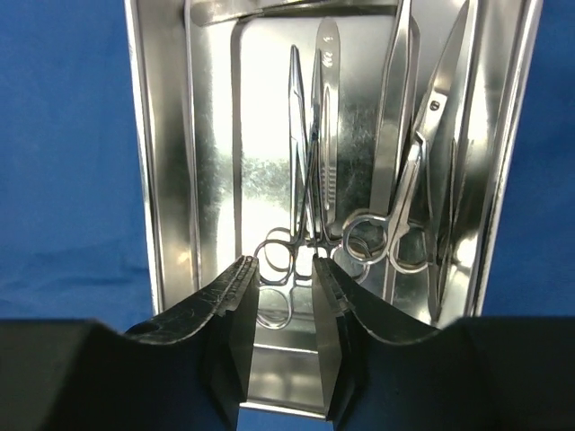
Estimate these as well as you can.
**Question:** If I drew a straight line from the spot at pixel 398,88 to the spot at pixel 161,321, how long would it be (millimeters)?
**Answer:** Best guess: 153mm.

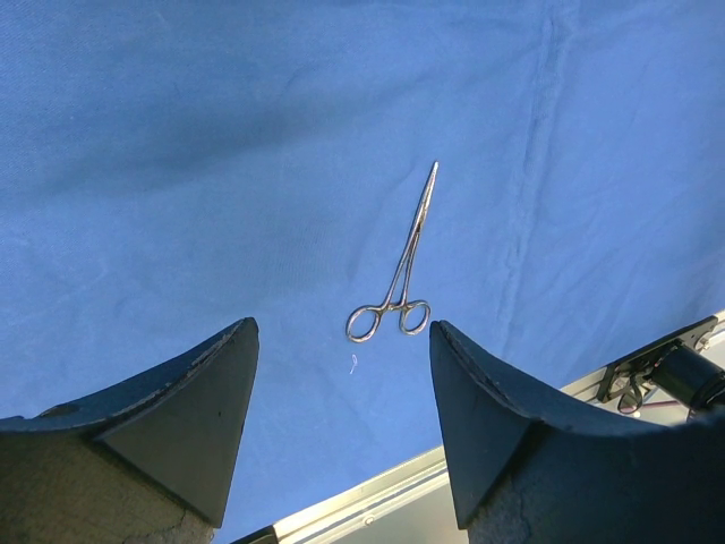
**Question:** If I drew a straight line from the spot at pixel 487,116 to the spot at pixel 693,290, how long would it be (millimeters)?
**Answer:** Best guess: 412mm.

